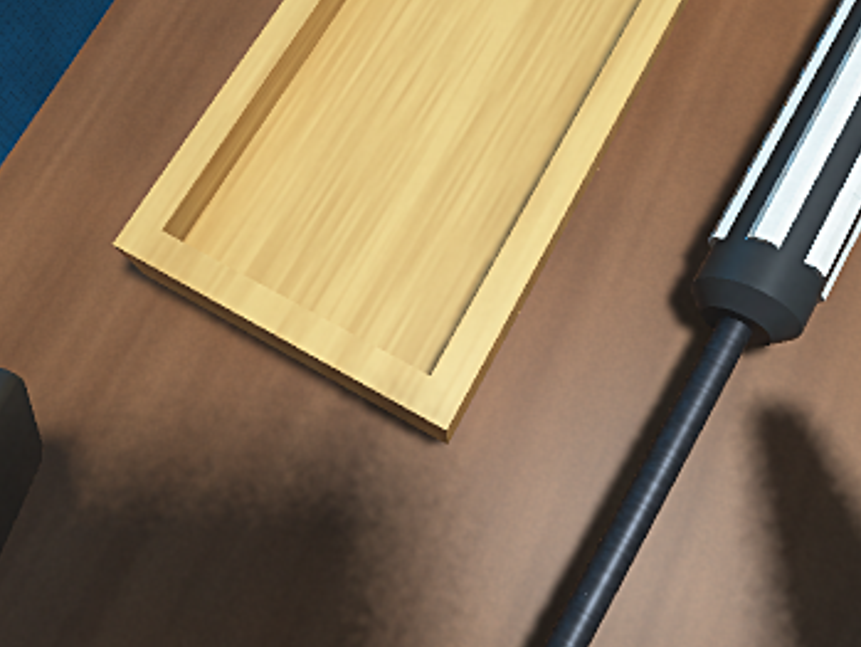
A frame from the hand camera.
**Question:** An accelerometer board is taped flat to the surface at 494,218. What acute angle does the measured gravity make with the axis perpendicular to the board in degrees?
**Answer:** 0

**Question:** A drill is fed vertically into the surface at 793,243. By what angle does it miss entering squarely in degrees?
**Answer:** 7

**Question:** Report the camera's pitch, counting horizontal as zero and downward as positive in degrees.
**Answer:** 74

